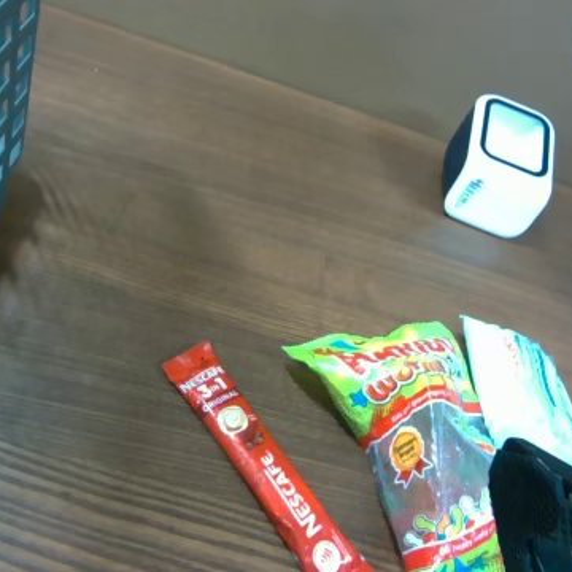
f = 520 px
<question>For a two-finger grasp, how wide is the small white barcode scanner at pixel (x=502, y=167) (cm)? Just the number.</question>
<answer>10.8</answer>
<question>What is the depth value of the small white barcode scanner at pixel (x=502, y=167) (cm)? Just the number.</question>
<answer>48.6</answer>
